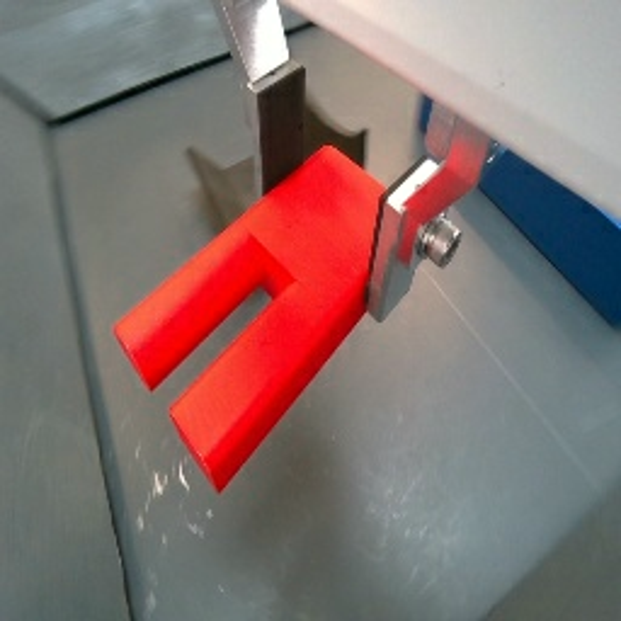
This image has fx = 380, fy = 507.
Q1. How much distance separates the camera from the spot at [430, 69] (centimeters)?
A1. Roughly 7.0 cm.

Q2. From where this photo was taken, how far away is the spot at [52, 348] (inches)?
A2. Maybe 10.0 in.

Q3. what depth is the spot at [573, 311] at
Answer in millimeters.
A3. The camera is 274 mm from the spot at [573, 311].

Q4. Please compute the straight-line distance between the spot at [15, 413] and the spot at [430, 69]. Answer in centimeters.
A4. About 24.8 cm apart.

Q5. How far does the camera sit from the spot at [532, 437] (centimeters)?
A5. 23.2 cm or so.

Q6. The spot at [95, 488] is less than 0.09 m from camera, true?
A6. No.

